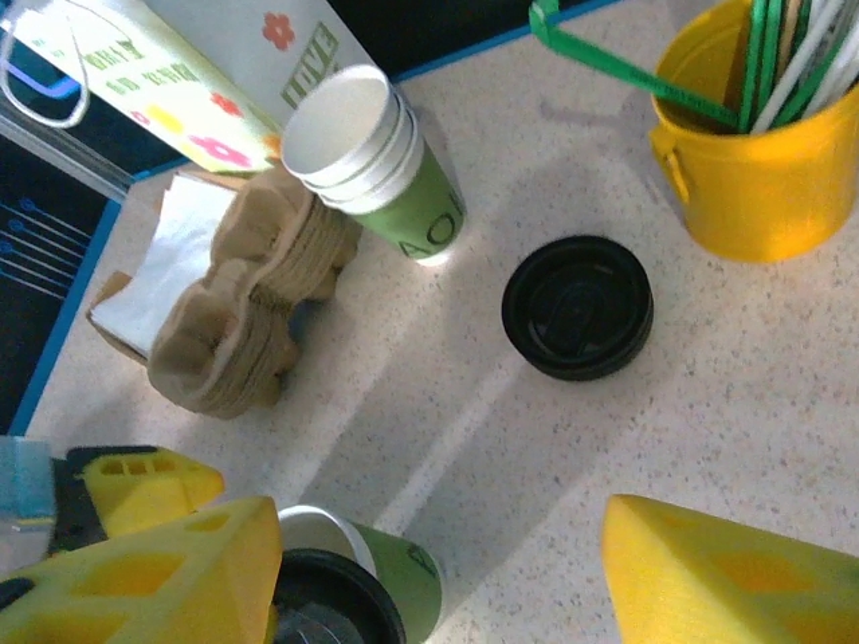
When shrinking the frame from the left edge only, which survives the crop longest, the brown pulp carriers near <243, 309> or the yellow straw cup near <752, 161>?
1: the yellow straw cup 2: the brown pulp carriers
Answer:
1: the yellow straw cup
Suppose someone insists the brown pulp carriers near <243, 309> is not closer to the camera than the yellow straw cup near <752, 161>. Are they wrong or right?
1: wrong 2: right
Answer:
2: right
If you edit the photo so the yellow straw cup near <752, 161> and the brown pulp carriers near <243, 309> trade places, would the brown pulp carriers near <243, 309> then be on the right or left of the yellow straw cup near <752, 161>?
1: left 2: right
Answer:
2: right
If a banner gradually covered the image from the bottom up, which of the stacked empty cups near <377, 161> or the brown pulp carriers near <243, 309> would be hidden first?
1: the stacked empty cups 2: the brown pulp carriers
Answer:
2: the brown pulp carriers
Does a band rising from the image's bottom edge touch the yellow straw cup near <752, 161> before it touches the brown pulp carriers near <243, 309>?
1: yes 2: no
Answer:
2: no
